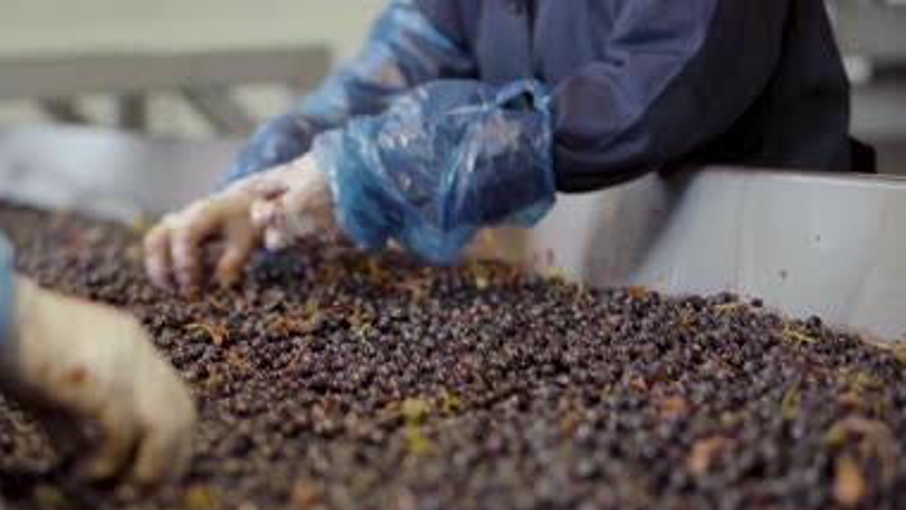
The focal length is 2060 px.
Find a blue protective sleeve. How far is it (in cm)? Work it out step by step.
Position in the image: (442, 165)
Endpoints: (332, 194), (551, 137)
Size in the image = √((551 - 332)² + (194 - 137)²) = 226 px
Real size ≈ 24.0 cm
Distance = focal length × real size / size in the image = 2060 × 24.0 / 226 = 218.8 cm
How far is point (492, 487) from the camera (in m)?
1.468
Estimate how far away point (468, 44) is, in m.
2.550
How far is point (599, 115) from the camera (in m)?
2.123
